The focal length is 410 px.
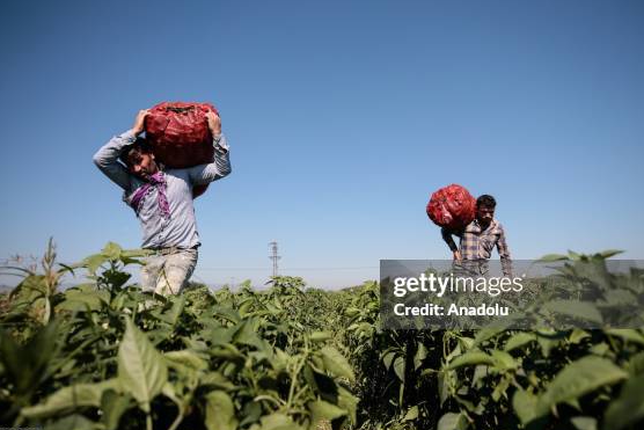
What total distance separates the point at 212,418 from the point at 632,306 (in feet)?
3.73

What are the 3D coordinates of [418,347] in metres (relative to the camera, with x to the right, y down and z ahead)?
(0.62, 0.84, 2.64)

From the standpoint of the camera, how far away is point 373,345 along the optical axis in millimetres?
3147

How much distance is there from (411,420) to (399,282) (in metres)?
1.18

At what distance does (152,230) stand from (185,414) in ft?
8.83

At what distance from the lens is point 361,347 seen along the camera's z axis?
138 inches

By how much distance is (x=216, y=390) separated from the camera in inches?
38.7

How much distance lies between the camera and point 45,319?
1144mm

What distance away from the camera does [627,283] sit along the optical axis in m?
1.20

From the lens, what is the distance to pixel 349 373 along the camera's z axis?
1.20 metres

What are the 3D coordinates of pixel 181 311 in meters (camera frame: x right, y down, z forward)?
(-0.49, 0.33, 1.43)

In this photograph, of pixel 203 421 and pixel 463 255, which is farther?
pixel 463 255

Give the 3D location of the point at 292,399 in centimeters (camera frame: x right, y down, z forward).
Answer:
(-8, 52, 117)

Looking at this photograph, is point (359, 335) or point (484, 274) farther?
point (484, 274)

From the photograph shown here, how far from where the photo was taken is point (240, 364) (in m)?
1.08

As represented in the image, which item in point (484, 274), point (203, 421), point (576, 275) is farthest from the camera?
point (484, 274)

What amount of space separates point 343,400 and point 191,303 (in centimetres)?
98

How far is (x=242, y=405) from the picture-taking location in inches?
45.0

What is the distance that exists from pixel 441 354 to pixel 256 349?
1706mm

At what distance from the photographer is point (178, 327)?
1.42m

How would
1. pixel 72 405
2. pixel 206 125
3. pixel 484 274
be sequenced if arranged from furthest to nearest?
pixel 484 274 → pixel 206 125 → pixel 72 405

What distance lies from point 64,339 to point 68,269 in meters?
0.46
